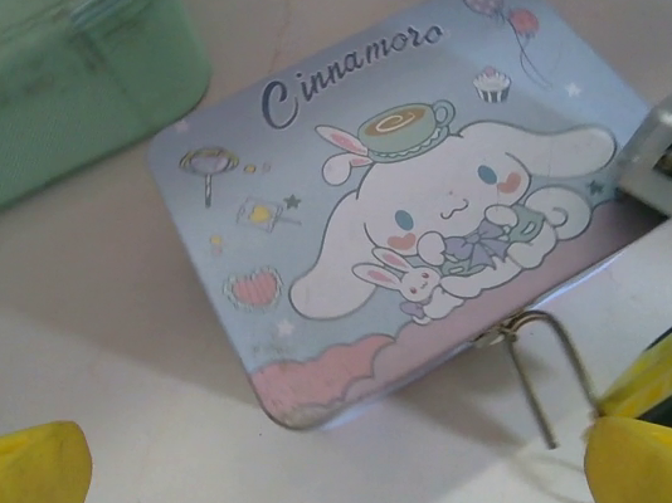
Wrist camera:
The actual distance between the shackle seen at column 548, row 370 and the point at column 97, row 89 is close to 251 millimetres.
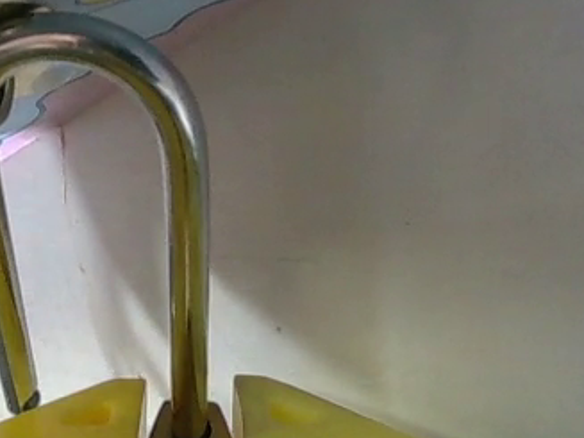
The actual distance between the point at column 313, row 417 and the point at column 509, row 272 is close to 27 millimetres.
